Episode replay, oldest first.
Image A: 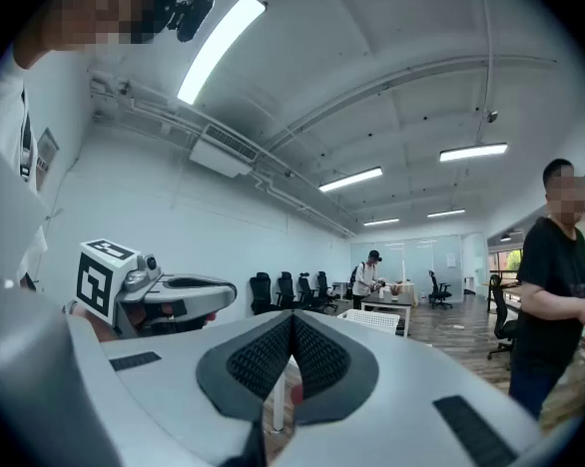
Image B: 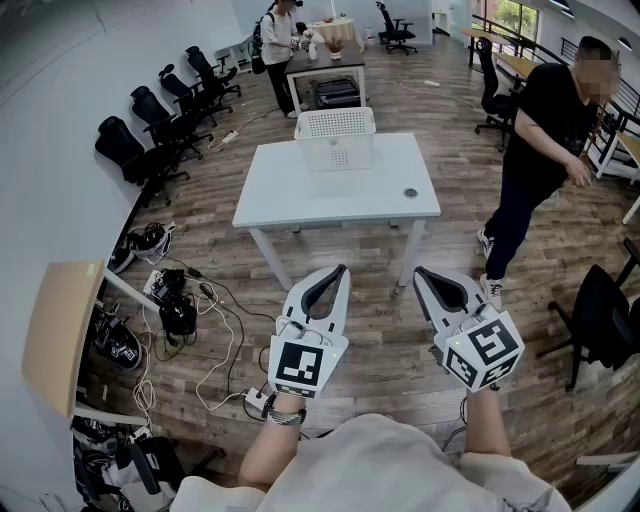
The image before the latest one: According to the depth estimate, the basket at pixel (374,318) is 87 cm from the camera.
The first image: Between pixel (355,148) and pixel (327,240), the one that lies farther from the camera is pixel (327,240).
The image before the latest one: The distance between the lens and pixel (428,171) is 286 cm.
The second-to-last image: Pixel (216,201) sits 251 cm from the camera.
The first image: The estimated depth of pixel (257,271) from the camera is 297 cm.
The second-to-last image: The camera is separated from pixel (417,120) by 170 cm.
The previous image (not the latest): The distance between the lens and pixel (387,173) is 327 cm.
